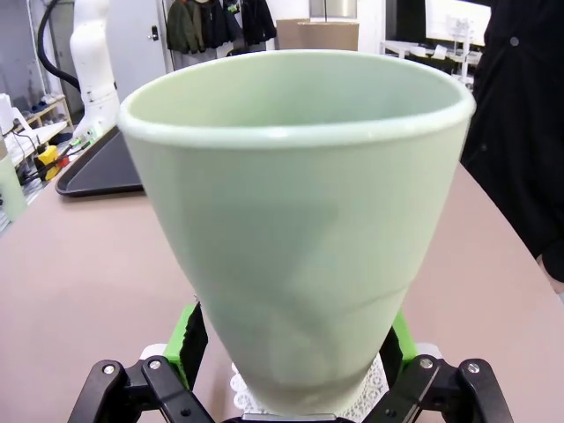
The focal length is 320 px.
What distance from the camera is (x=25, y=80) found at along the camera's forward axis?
2317 mm

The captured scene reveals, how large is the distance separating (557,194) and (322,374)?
505 mm

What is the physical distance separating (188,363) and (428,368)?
8.1cm

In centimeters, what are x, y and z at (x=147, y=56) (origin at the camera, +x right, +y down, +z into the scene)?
(-180.0, -214.7, 357.9)

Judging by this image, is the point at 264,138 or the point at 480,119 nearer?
the point at 264,138

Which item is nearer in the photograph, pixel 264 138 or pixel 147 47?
pixel 264 138

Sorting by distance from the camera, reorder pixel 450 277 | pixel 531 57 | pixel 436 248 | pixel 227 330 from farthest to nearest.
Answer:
pixel 531 57
pixel 436 248
pixel 450 277
pixel 227 330

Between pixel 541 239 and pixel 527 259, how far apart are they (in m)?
0.28

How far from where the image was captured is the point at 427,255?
9.42 inches

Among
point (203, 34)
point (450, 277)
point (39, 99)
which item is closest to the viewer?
point (450, 277)

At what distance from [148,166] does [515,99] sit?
54.9 cm

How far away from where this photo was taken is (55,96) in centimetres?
263.5

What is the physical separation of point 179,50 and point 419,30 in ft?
10.71

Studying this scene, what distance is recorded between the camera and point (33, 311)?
0.21m

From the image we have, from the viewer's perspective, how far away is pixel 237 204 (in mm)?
49

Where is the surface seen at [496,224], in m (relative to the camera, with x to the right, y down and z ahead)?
(0.205, 0.004, 0.262)

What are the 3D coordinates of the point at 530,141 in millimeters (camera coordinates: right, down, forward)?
(384, -122, 385)

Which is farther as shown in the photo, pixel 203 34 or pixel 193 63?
pixel 193 63

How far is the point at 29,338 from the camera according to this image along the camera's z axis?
0.19 m

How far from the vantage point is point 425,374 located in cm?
8.0

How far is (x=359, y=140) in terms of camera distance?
43mm

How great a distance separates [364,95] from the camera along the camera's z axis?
9.7 cm

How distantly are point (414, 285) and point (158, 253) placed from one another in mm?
209
